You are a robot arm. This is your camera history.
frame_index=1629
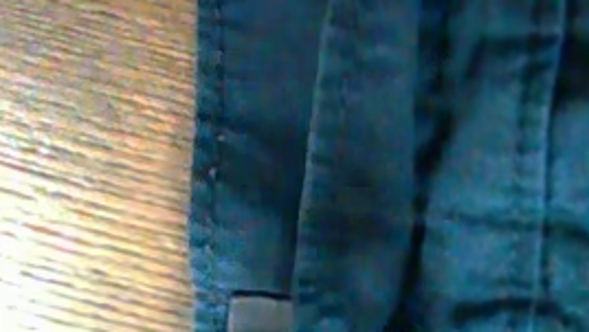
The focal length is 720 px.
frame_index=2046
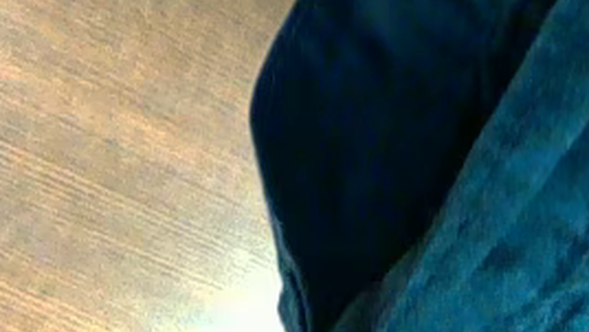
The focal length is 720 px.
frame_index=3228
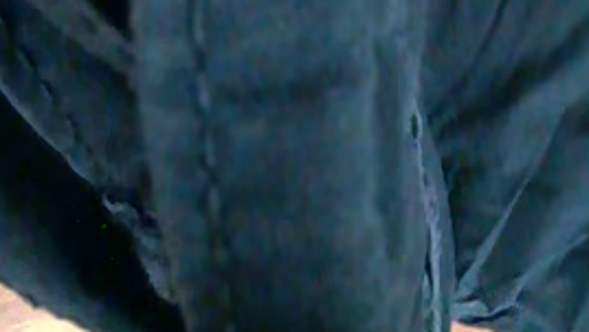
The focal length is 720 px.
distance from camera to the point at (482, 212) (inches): 11
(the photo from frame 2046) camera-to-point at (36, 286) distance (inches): 7
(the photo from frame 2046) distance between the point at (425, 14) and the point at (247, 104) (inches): 2
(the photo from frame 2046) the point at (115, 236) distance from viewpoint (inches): 7
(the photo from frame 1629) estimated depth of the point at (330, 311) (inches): 4
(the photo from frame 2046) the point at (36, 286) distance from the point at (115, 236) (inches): 1
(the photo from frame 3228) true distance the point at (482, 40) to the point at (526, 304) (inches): 4
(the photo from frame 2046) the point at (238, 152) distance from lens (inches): 7
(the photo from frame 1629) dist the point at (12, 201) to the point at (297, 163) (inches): 2
